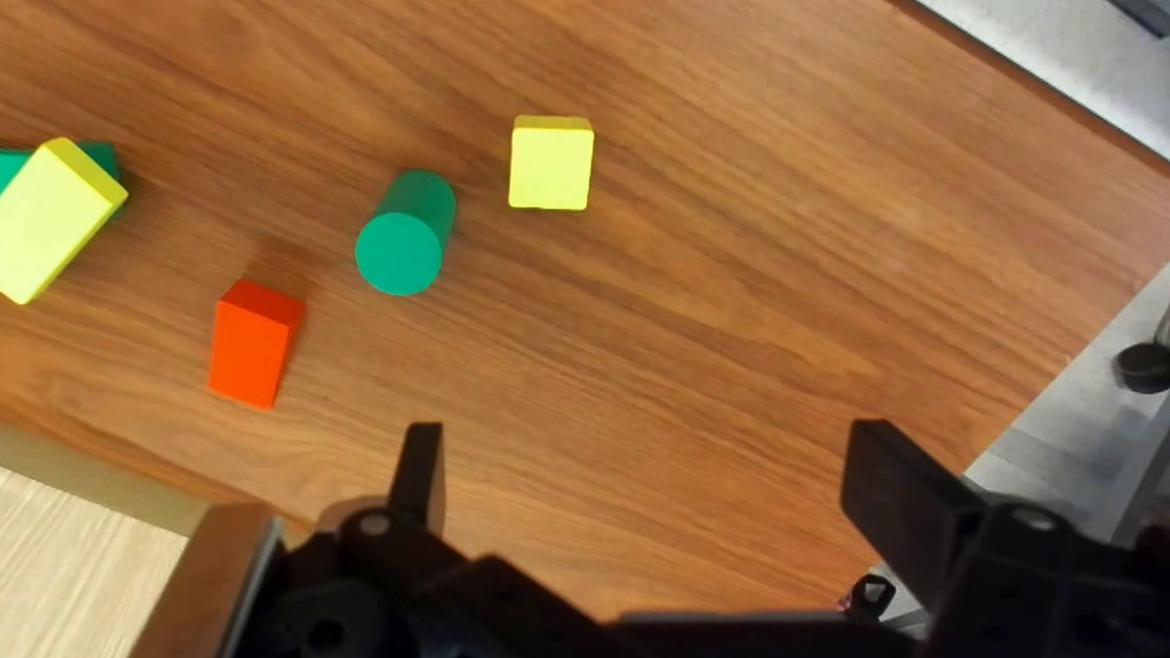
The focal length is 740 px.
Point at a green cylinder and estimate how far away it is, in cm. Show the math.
Position in the image: (403, 236)
Edges: (367, 221), (446, 243)
Apparent size = √((446 − 367)² + (243 − 221)²) = 82 px
Physical size ≈ 2.6 cm
Distance from the camera = focal length × physical size / apparent size = 740 × 2.6 / 82 = 23.5 cm
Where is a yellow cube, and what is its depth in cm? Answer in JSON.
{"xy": [62, 195], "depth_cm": 26.1}
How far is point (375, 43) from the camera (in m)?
0.277
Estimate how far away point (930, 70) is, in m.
0.275
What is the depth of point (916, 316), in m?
0.318
